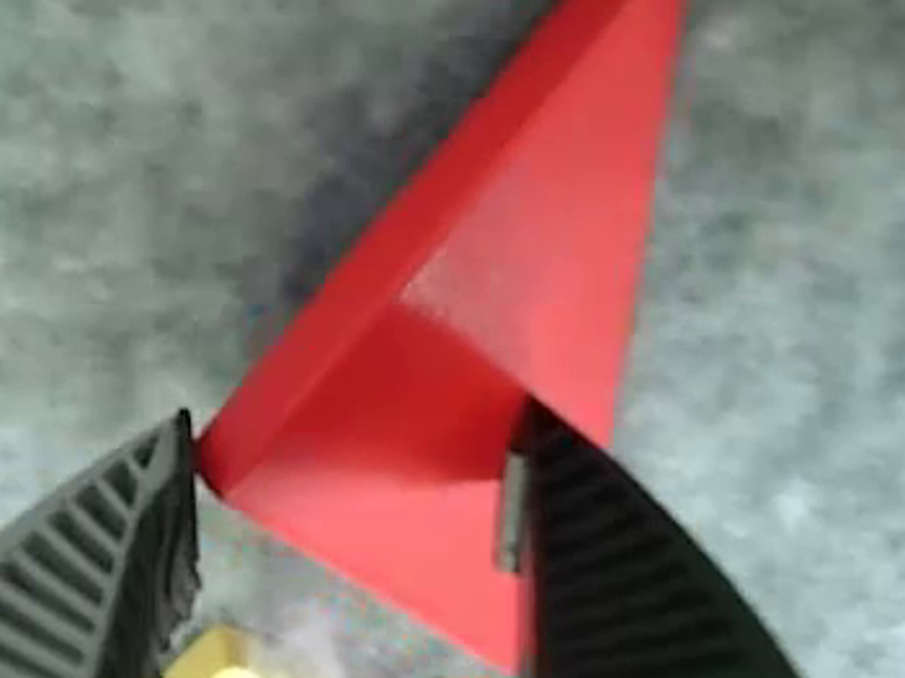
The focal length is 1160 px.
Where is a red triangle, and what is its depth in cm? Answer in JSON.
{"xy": [483, 297], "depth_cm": 11.6}
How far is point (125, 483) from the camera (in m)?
0.114
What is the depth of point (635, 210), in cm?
12.1
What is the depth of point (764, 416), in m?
0.144
